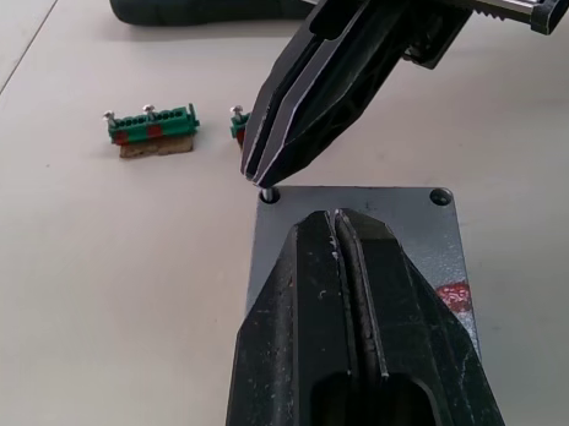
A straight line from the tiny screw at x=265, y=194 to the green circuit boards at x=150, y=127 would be 0.13 m long.
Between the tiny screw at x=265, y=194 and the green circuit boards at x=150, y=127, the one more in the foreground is the tiny screw.
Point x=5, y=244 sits 0.25 m from the camera.
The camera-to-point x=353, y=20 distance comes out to 0.15 m.
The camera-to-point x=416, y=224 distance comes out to 0.15 m.
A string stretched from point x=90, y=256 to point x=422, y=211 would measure 0.16 m.
